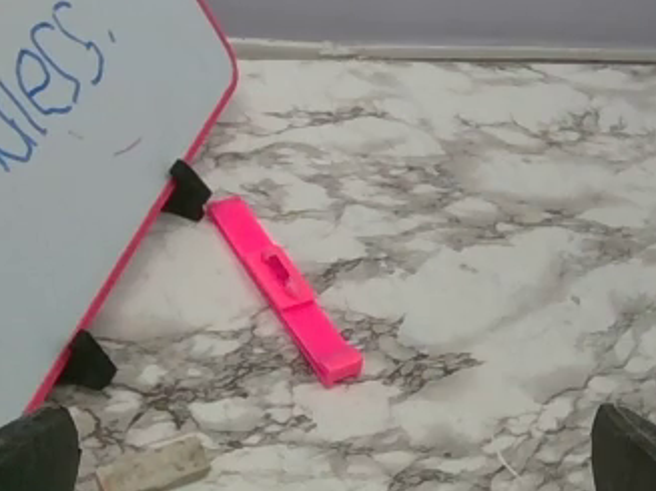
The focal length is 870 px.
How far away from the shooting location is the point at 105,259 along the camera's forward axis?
19.36 inches

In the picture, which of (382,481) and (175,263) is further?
(175,263)

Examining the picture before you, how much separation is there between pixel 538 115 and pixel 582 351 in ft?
0.886

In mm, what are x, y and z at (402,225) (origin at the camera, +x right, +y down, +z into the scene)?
(53, -13, 618)

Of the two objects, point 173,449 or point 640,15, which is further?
point 640,15

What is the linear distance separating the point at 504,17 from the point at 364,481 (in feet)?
1.719

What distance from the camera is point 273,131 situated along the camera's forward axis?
0.666 m

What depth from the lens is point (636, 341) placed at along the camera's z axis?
583 mm

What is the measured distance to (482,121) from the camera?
737 millimetres

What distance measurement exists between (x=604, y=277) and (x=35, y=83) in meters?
0.402

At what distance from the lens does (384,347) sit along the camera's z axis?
53.3 centimetres

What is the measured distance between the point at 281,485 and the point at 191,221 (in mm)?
201

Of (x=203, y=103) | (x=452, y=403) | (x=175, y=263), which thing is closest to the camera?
(x=452, y=403)

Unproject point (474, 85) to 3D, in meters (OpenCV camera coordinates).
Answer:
(0.130, -0.140, 0.776)

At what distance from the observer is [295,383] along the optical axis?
49.9cm

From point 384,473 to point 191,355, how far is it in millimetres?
129

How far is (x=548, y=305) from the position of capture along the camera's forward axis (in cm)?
59.2

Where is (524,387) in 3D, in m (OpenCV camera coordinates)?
(0.123, 0.089, 0.532)

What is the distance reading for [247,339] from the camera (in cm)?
51.6

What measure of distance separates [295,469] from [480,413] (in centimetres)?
12.2

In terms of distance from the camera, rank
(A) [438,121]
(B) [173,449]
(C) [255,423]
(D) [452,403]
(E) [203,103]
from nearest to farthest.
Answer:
1. (B) [173,449]
2. (C) [255,423]
3. (D) [452,403]
4. (E) [203,103]
5. (A) [438,121]

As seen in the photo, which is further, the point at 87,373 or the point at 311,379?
the point at 311,379

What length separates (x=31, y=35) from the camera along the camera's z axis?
1.584 ft
